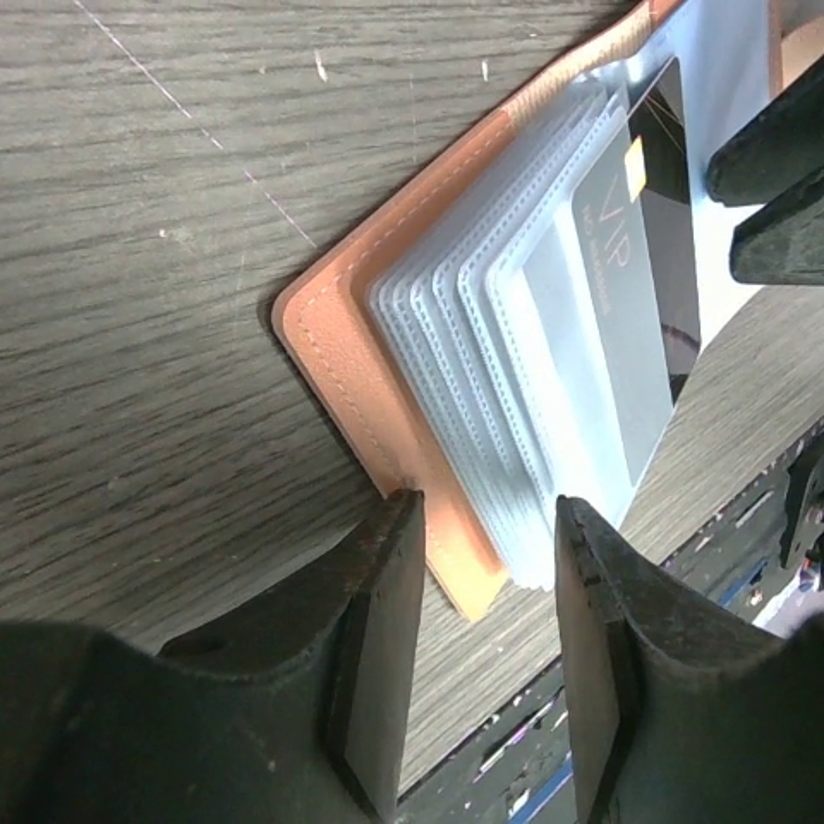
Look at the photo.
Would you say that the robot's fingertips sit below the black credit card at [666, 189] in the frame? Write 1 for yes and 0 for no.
1.
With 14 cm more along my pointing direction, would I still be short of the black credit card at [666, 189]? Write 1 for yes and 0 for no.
0
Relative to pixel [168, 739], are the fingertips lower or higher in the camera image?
Higher.
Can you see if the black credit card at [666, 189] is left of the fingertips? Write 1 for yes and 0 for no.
0
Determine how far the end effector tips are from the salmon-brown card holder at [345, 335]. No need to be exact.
5 cm.
